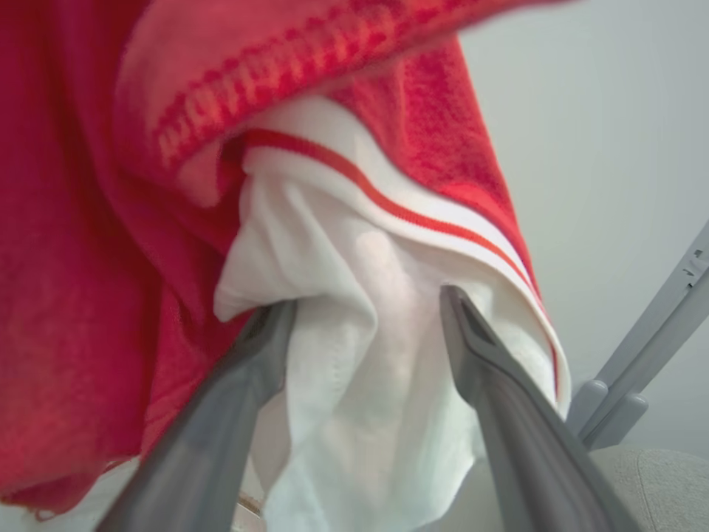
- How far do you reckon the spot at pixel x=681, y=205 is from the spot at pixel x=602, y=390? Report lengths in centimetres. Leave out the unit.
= 32.5
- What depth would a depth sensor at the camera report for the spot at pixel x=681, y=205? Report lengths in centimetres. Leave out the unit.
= 49.5
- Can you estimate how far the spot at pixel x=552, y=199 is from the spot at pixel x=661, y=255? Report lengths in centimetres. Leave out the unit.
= 17.6
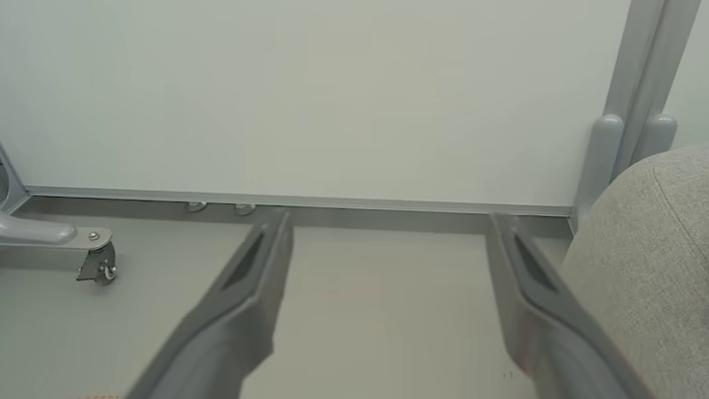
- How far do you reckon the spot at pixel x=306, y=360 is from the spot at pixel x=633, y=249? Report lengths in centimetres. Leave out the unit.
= 42.5
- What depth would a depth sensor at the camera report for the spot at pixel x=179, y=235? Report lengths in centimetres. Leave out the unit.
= 84.8
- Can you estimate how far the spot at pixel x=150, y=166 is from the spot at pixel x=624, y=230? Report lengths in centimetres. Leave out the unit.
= 68.7
